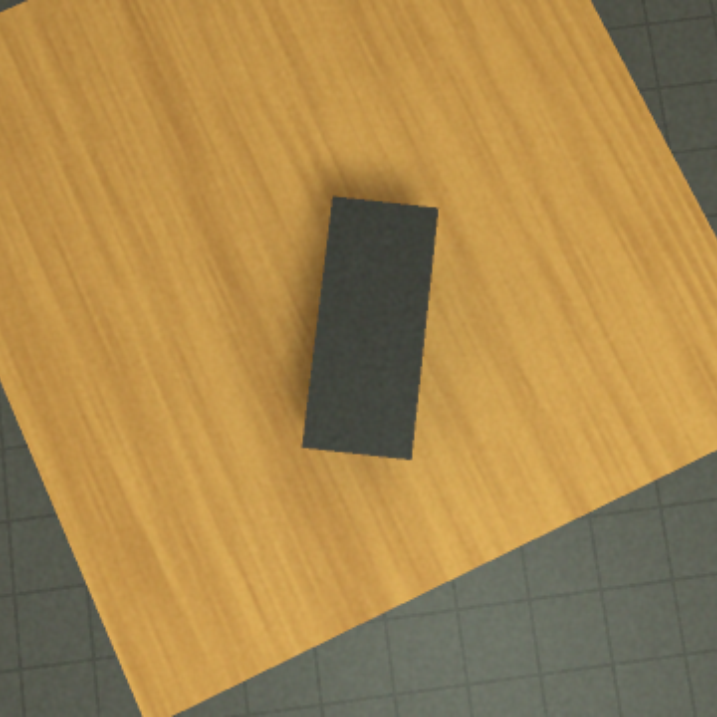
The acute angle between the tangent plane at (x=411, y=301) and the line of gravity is 90 degrees.
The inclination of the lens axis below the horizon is 84 degrees.
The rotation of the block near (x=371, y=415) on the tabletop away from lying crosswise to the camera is 83 degrees.
